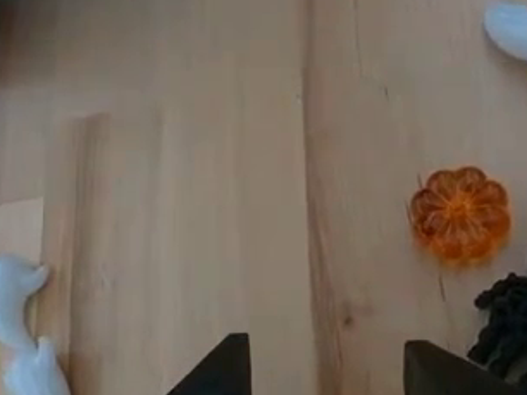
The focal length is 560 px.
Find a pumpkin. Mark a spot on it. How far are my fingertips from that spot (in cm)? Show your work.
Where the fingertips would meet: pixel (360, 370), depth ≈ 11.0 cm
Pumpkin: pixel (460, 213), depth ≈ 13.0 cm
Forward = object depth − fingertip depth = 13.0 − 11.0 = 2.0 cm
Right of the fingertips ≈ 2.5 cm
Down from the fingertips ≈ -3.3 cm
Total distance = √(forward² + right² + down²) = √(2.0² + 2.5² + (-3.3)²) = 4.6 cm
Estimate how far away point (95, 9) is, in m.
0.195
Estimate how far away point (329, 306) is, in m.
0.145
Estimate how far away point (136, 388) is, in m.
0.158
